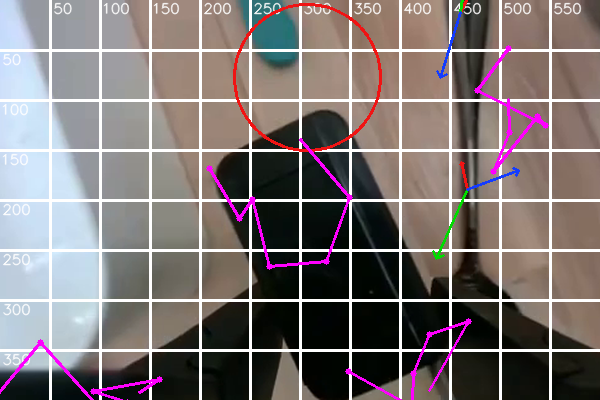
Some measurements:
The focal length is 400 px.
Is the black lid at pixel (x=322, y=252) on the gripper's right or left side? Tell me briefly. Left, no doubt.
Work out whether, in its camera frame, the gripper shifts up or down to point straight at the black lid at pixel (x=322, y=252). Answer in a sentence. Nudge it up.
